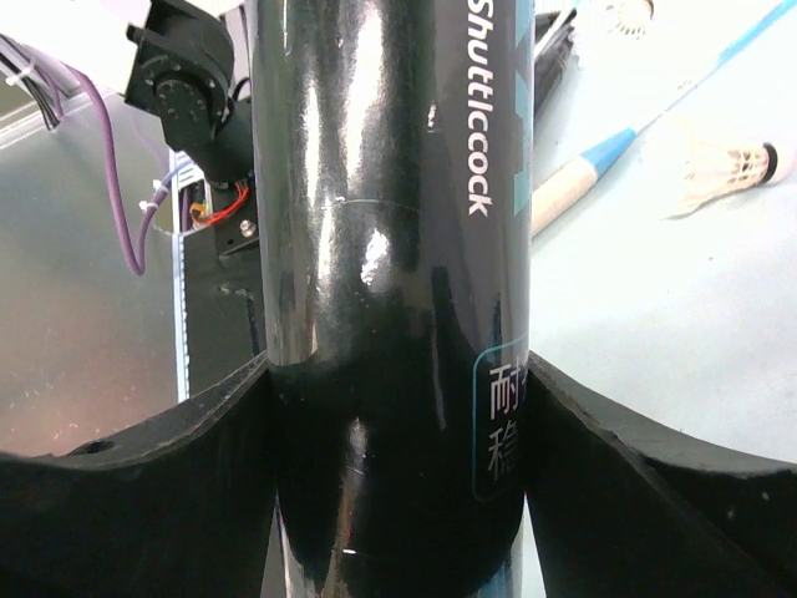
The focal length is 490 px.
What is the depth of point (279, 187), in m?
0.100
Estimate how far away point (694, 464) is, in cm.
6.2
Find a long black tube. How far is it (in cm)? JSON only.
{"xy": [391, 105], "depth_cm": 9.0}
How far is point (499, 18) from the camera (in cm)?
9.7
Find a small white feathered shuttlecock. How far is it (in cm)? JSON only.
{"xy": [701, 167], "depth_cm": 29.0}
